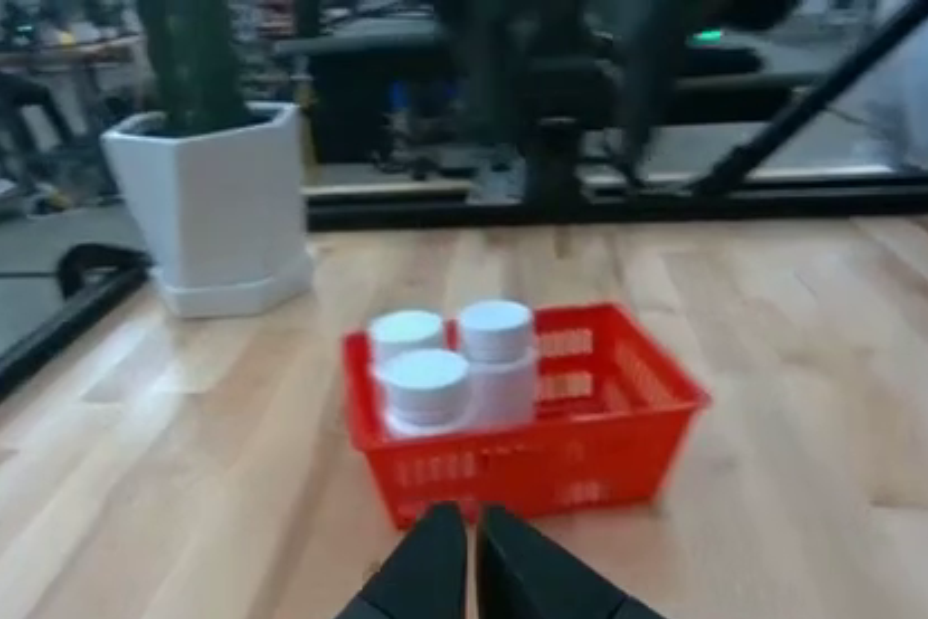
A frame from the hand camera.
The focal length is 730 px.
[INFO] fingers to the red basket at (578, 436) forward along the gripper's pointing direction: 188 millimetres
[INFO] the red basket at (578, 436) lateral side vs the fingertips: Right
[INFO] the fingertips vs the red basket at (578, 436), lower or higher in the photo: Lower
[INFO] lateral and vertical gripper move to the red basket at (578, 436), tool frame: 62 millimetres to the right, 60 millimetres down
